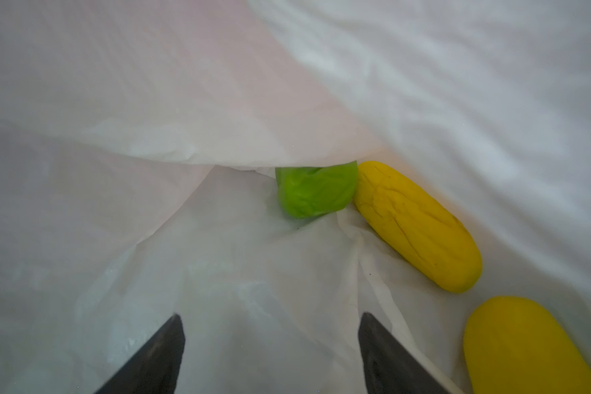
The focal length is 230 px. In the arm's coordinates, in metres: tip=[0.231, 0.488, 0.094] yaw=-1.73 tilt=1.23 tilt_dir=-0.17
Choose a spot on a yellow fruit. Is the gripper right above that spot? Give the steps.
Yellow fruit: at (412, 222)
Going straight down, the gripper lands at: (263, 363)
Error right in the image ≈ 0.114 m
Error up in the image ≈ 0.078 m
Image right, in the arm's axes = (cos(yaw), sin(yaw)) = (cos(-1.73), sin(-1.73)) = (-0.159, -0.987)
Image up, in the arm's axes = (-sin(yaw), cos(yaw)) = (0.987, -0.159)
Move = error right × image right + error up × image up = 0.114 × (-0.159, -0.987) + 0.078 × (0.987, -0.159) = (0.059, -0.125) m
Target = tip + move = (0.231, 0.488) + (0.059, -0.125) = (0.290, 0.363) m
Distance to move = √(0.059² + (-0.125)²) = 0.138 m
Lined up (within 0.02 m)? 0.138 ≥ 0.02, so no
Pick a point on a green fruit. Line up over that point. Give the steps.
Green fruit: at (315, 190)
Going straight down, the gripper lands at: (263, 363)
Error right in the image ≈ 0.041 m
Error up in the image ≈ 0.104 m
Image right, in the arm's axes = (cos(yaw), sin(yaw)) = (cos(-1.73), sin(-1.73)) = (-0.159, -0.987)
Image up, in the arm's axes = (-sin(yaw), cos(yaw)) = (0.987, -0.159)
Move = error right × image right + error up × image up = 0.041 × (-0.159, -0.987) + 0.104 × (0.987, -0.159) = (0.096, -0.057) m
Target = tip + move = (0.231, 0.488) + (0.096, -0.057) = (0.327, 0.431) m
Distance to move = √(0.096² + (-0.057)²) = 0.112 m
Lined up before moving (within 0.02 m)? 0.112 ≥ 0.02, so no
